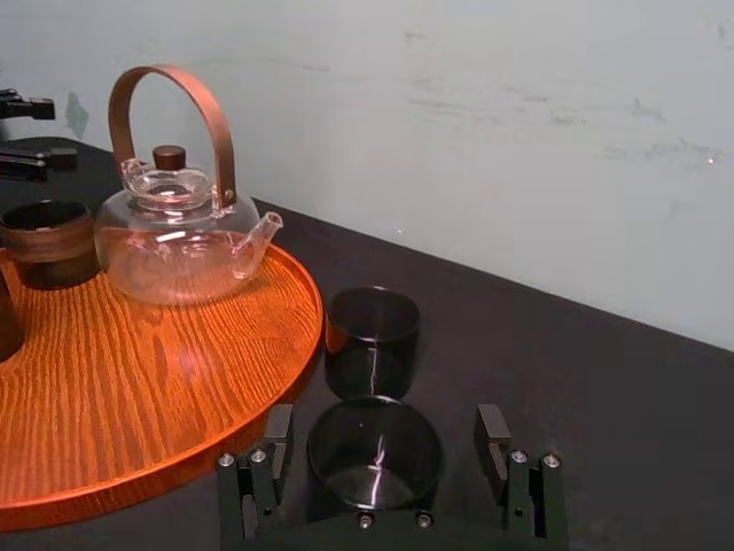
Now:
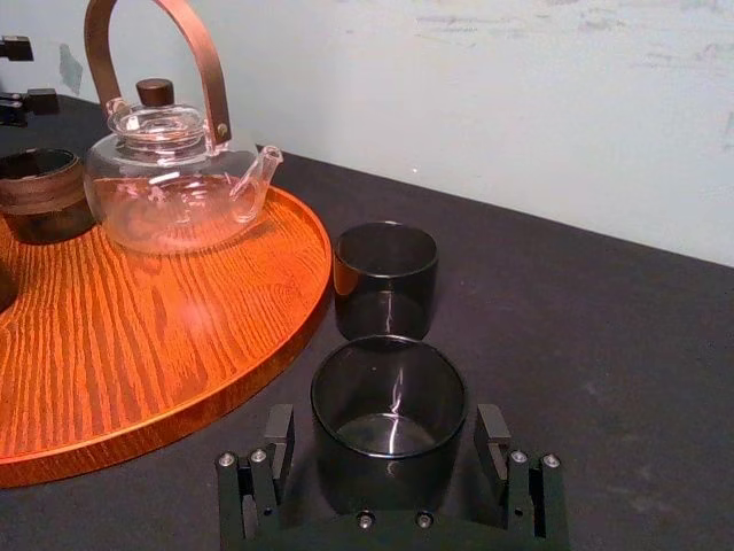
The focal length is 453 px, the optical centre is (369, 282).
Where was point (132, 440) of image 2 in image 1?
[137, 486]
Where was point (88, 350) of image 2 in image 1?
[93, 397]
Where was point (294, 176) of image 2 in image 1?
[288, 231]
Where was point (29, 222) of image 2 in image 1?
[37, 268]
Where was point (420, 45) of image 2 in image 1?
[409, 122]
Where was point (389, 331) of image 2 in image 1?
[374, 389]
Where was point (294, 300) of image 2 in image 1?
[287, 354]
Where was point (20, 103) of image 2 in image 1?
[43, 162]
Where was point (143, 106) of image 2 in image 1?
[156, 169]
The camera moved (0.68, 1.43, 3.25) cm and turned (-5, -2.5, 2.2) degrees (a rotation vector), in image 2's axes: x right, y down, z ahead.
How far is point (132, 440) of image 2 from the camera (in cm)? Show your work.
In image 1: (137, 486)
Lens distortion: small
Corrected for the turn = (137, 486) rotated by (5, 2.5, -2.2) degrees = (176, 444)
Parallax in x = 176 - 132 = 44 px
Pixels from centre = 176 - 369 = -193 px
Depth = (focal length × move right - pixels from centre × move ahead) / parallax = (453 × 0.68 - (-193) × 3.25) / 44 = (308.04 - (-627.25)) / 44 = 935.29 / 44 = 21.3 cm
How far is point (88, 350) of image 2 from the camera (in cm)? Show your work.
In image 1: (93, 397)
Lens distortion: small
Corrected for the turn = (93, 397) rotated by (5, 2.5, -2.2) degrees = (128, 363)
Parallax in x = 128 - 88 = 40 px
Pixels from centre = 128 - 369 = -241 px
Depth = (focal length × move right - pixels from centre × move ahead) / parallax = (453 × 0.68 - (-241) × 3.25) / 40 = (308.04 - (-783.25)) / 40 = 1091.29 / 40 = 27.3 cm
